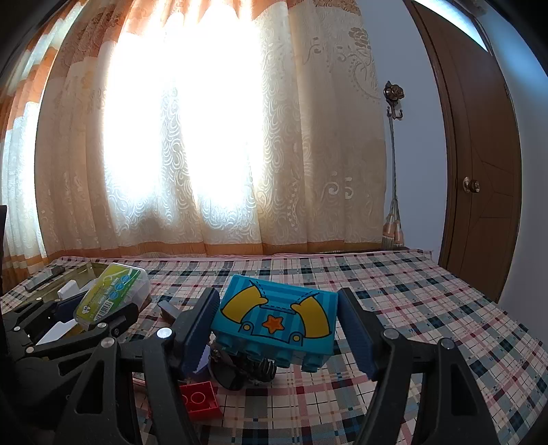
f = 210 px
Relative to the camera, the point at (388, 390) sits at a depth of 4.3 centimetres.
The 3D distance between the point at (364, 249) and the point at (422, 189) comes to 29.1 centimetres.
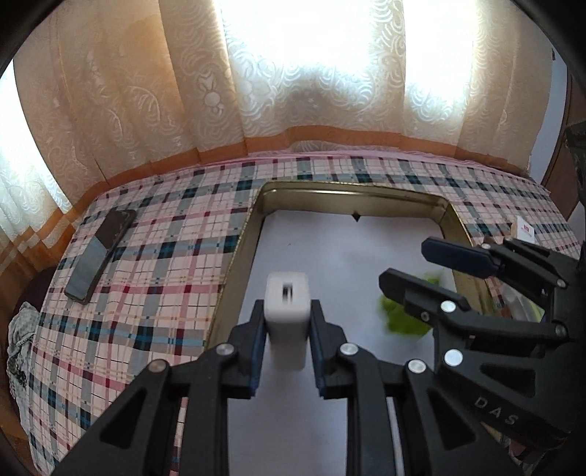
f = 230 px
Relative to the camera, the point at (310, 203) sits at a depth of 22.6 centimetres.
The 3D distance between the point at (400, 299) and the point at (188, 93) comes to 35.6 centimetres.
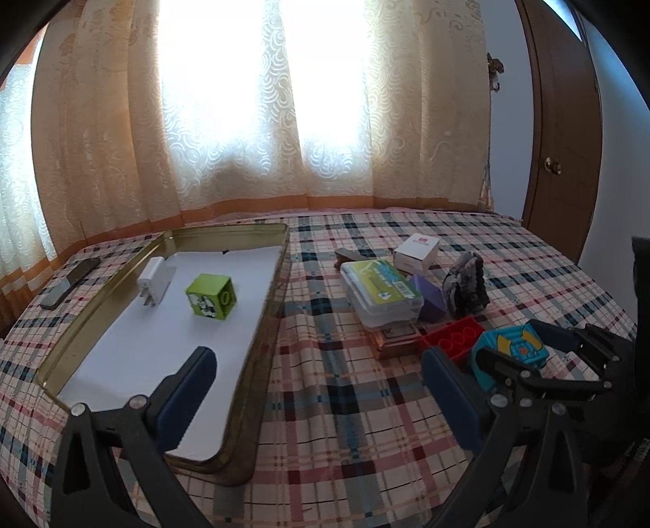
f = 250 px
Relative to the camera, the point at (423, 191) sits at a depth of 52.1 centimetres.
The 3D distance between the point at (138, 213) and the point at (454, 216) comes to 72.4 centimetres.
